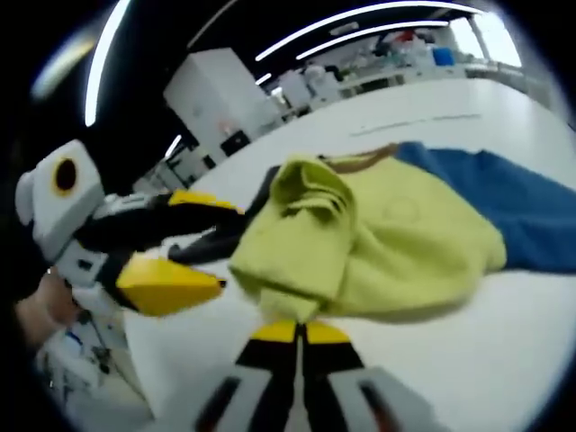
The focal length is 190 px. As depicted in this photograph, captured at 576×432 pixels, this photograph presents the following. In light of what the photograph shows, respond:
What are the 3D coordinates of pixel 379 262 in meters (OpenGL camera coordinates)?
(0.058, -0.021, -0.121)

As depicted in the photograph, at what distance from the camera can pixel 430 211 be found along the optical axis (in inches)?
4.79

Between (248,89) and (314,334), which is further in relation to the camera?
(248,89)

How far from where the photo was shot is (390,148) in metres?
0.223

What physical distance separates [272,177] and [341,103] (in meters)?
0.722

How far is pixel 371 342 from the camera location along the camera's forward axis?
9.7cm

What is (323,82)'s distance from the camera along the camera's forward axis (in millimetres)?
1706

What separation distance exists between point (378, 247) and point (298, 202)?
0.083 metres

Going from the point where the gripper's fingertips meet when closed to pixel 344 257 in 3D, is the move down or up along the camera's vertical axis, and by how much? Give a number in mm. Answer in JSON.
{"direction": "up", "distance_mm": 37}

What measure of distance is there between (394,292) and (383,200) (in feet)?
0.297

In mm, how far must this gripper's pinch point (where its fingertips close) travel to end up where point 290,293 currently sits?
19

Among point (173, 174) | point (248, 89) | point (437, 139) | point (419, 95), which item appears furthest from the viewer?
point (173, 174)

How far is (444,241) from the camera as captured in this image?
0.095m

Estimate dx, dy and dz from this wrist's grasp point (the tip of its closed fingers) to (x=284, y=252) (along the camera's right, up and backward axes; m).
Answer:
(-0.020, 0.039, -0.022)

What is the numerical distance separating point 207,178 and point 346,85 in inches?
75.43

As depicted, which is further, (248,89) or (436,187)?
(248,89)

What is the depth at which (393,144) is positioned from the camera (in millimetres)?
228

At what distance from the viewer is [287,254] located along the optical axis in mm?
147

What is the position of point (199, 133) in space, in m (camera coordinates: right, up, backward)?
(-1.546, 1.573, -2.443)

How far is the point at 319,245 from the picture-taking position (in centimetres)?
14.2

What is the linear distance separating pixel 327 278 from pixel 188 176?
19.630 ft

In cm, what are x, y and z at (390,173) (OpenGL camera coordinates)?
(10.5, 6.6, -18.6)

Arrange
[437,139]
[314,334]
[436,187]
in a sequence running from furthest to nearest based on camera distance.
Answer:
[437,139] → [436,187] → [314,334]

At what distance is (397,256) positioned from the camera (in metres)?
0.118

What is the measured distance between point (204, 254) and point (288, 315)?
215 mm

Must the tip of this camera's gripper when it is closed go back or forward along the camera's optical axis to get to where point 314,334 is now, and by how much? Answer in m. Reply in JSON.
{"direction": "back", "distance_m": 0.042}

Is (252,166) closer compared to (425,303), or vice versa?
(425,303)
